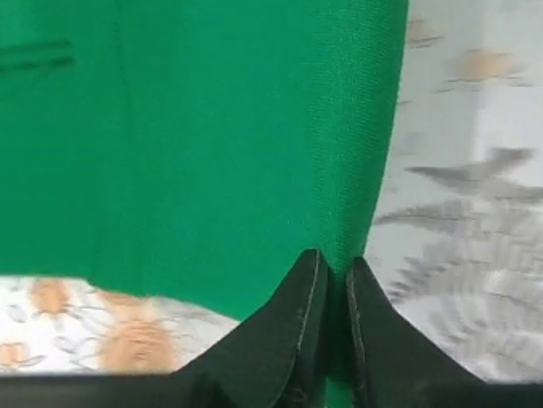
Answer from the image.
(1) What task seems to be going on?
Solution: Handling or folding fabric
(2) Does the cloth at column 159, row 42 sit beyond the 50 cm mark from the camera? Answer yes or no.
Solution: no
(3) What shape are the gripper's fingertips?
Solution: The fingertips are tapered and pointed.
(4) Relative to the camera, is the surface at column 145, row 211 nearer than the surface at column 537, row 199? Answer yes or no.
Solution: no
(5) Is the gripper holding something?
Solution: Yes, the gripper is pinching some fabric.
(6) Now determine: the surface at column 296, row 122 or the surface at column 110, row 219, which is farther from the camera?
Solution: the surface at column 110, row 219
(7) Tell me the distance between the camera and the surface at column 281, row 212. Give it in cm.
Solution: approximately 25.2 cm
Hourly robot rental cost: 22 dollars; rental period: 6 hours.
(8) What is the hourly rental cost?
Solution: 22 dollars
